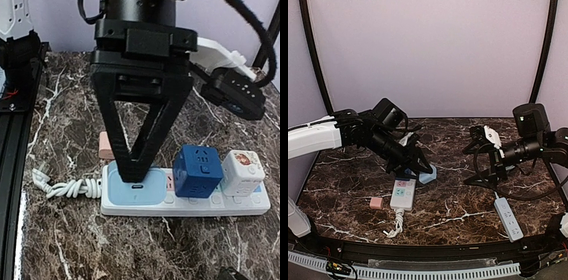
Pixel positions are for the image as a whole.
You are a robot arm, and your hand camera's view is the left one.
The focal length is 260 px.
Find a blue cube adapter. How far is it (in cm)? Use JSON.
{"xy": [198, 171], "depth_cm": 35.2}
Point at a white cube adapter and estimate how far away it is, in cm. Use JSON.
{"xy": [243, 171], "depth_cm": 35.8}
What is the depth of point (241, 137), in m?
0.53
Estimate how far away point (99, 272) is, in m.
0.34
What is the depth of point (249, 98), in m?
0.18
